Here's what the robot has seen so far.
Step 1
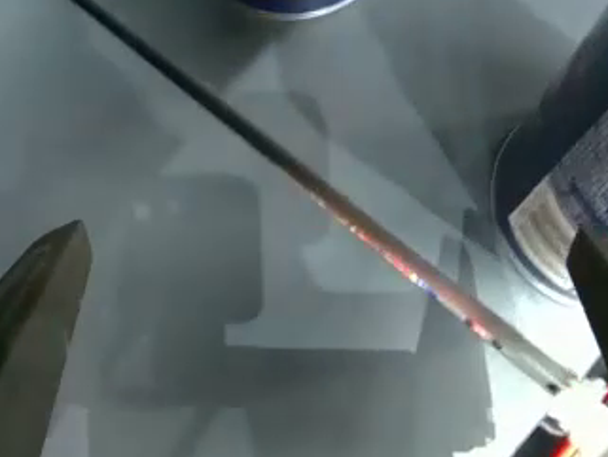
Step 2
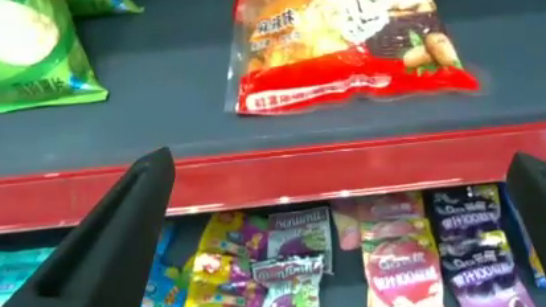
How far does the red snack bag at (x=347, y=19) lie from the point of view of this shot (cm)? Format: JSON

{"estimate_cm": 29.6}

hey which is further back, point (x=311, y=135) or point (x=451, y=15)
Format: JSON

{"estimate": "point (x=451, y=15)"}

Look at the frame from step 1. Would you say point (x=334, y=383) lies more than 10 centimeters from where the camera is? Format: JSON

{"estimate": true}

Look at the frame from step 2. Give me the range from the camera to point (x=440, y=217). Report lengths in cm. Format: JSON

{"estimate_cm": 67.7}

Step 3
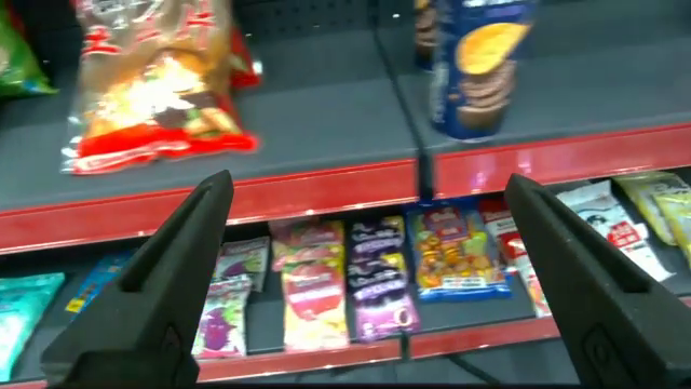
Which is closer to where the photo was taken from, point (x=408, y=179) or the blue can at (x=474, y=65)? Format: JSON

{"estimate": "blue can at (x=474, y=65)"}

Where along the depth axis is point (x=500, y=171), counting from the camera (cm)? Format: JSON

{"estimate_cm": 31.1}

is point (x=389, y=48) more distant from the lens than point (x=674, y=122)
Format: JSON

{"estimate": true}

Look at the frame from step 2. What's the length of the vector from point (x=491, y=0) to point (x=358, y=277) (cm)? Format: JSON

{"estimate_cm": 41.0}

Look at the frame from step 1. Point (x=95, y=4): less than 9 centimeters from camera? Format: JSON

{"estimate": false}

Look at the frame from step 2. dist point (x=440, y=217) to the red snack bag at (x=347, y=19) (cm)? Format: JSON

{"estimate_cm": 48.0}

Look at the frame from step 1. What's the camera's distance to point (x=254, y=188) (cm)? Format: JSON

{"estimate_cm": 19.6}

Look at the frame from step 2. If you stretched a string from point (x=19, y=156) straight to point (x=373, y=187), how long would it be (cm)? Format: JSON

{"estimate_cm": 24.2}

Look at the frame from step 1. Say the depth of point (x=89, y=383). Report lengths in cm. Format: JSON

{"estimate_cm": 18.3}

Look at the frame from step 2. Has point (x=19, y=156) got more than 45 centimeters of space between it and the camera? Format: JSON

{"estimate": false}

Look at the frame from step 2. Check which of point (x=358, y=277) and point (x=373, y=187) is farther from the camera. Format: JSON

{"estimate": "point (x=358, y=277)"}

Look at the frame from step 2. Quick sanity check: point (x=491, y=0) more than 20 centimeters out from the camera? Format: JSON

{"estimate": true}

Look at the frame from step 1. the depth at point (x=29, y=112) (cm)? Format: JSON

{"estimate_cm": 20.8}

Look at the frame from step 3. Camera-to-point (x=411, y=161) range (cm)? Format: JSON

{"estimate_cm": 31.0}

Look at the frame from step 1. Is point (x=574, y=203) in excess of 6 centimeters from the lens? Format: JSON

{"estimate": true}

